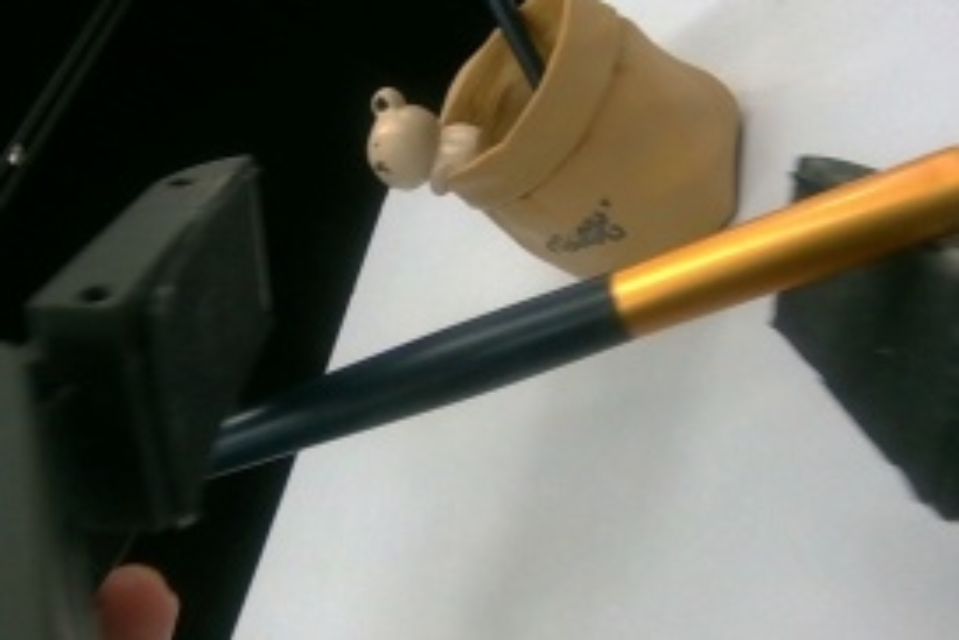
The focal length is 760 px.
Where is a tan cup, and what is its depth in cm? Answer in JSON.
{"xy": [603, 159], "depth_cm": 22.0}
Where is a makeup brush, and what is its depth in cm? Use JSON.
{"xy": [778, 243], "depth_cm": 7.1}
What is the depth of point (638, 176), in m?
0.22
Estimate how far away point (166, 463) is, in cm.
7.6
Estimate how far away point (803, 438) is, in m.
0.18
